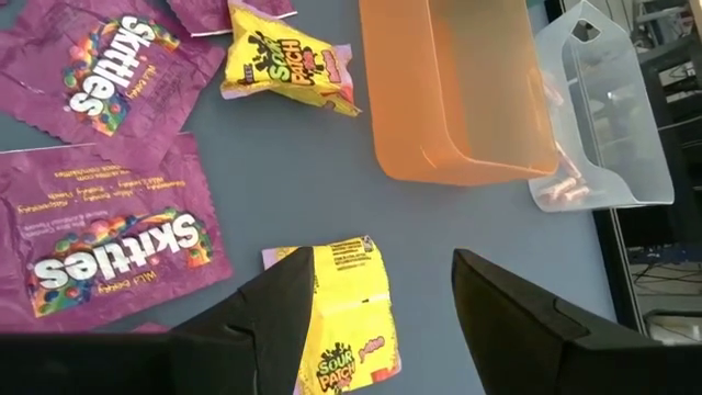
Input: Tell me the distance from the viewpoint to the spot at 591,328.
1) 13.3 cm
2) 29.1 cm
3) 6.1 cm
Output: 3) 6.1 cm
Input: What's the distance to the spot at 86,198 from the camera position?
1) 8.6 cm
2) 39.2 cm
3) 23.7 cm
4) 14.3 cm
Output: 4) 14.3 cm
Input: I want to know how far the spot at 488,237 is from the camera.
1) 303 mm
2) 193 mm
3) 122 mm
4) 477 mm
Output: 1) 303 mm
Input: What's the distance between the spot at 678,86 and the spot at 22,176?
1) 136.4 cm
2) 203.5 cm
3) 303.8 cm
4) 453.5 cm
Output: 3) 303.8 cm
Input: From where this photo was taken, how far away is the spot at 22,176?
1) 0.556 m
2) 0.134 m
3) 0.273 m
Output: 2) 0.134 m
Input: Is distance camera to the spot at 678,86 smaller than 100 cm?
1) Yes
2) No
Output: 2) No
